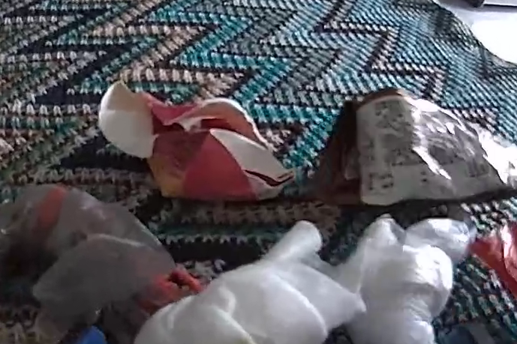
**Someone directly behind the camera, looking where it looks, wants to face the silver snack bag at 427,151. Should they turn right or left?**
right

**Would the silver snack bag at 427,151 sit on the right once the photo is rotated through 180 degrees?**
no

